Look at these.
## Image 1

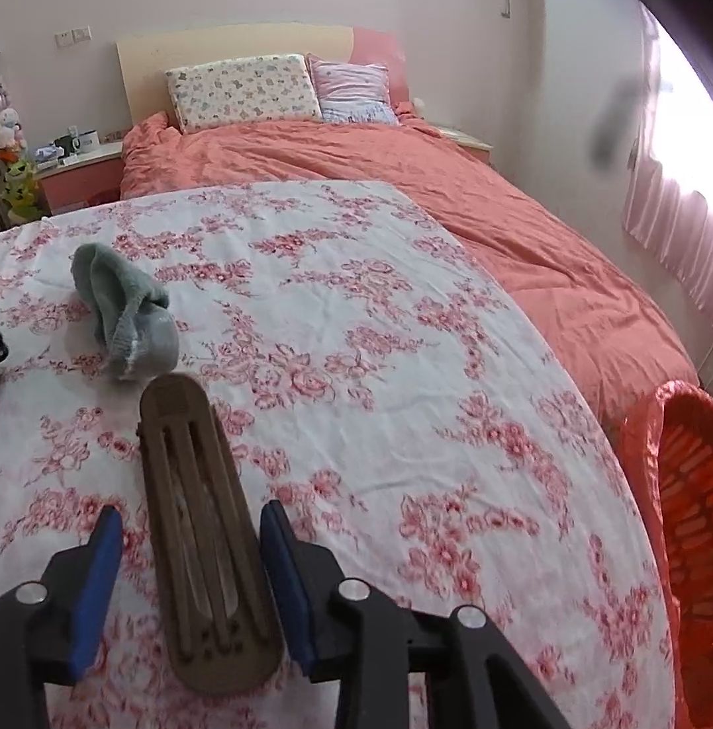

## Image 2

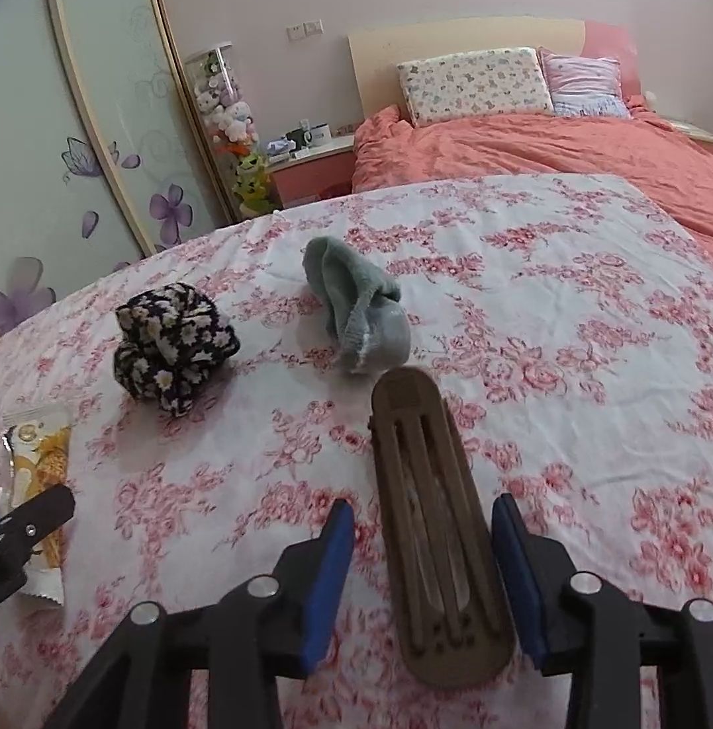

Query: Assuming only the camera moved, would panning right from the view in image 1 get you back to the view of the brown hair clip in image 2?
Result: No
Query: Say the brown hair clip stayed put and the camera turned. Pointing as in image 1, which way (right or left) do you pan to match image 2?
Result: Left
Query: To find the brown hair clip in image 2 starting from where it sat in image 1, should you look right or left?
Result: Right
